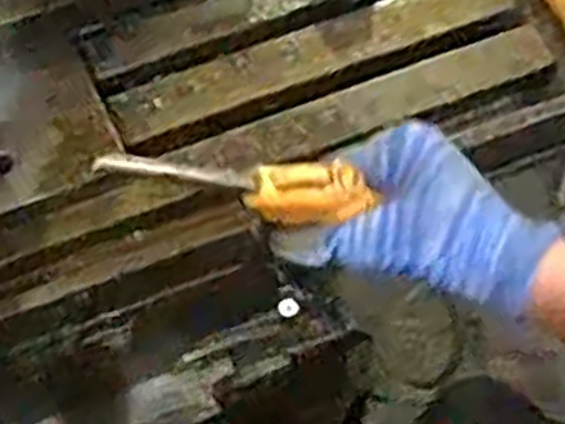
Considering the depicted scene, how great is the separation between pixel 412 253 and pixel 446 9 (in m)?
0.21

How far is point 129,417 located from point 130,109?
0.22 m

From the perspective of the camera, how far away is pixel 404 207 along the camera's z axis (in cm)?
44.1

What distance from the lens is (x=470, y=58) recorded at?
56.8 centimetres

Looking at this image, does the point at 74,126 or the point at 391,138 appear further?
the point at 74,126

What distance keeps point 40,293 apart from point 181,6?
0.20 metres

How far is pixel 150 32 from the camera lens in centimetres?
58.4

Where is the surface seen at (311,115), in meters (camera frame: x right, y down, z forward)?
(0.016, -0.054, 0.552)

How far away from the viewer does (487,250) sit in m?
0.45

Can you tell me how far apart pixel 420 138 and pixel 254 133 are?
0.374 ft

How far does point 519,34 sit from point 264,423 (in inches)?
12.33

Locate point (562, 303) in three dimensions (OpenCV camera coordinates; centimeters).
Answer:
(12.4, 4.2, 44.9)

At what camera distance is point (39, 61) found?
556 millimetres

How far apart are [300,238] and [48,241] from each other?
5.96 inches

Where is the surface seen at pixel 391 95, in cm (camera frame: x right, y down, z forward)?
(6.0, -6.5, 55.6)

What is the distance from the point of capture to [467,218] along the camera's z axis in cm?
44.8

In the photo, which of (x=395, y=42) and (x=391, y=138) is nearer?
(x=391, y=138)

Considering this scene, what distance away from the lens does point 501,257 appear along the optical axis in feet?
1.48

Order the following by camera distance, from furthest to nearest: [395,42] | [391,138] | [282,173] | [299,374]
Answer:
1. [299,374]
2. [395,42]
3. [391,138]
4. [282,173]

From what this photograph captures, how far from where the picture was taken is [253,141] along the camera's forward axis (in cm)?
54.3

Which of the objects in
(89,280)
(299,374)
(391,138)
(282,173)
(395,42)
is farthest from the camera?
(299,374)

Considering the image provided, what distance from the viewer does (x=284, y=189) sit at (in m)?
0.41

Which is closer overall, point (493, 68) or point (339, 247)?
point (339, 247)
